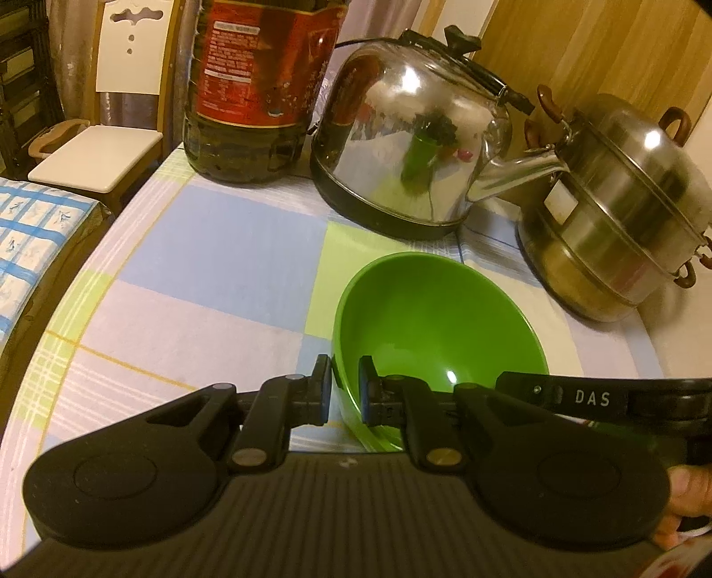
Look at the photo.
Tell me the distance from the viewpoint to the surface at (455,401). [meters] It's about 0.094 m away.
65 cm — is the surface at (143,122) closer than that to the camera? No
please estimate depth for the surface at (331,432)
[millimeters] Somewhere near 223 mm.
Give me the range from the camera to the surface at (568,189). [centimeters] 34.3 cm.
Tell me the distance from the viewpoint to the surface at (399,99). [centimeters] Its depth is about 29.3 cm.
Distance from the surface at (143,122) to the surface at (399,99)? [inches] roughly 61.0 in
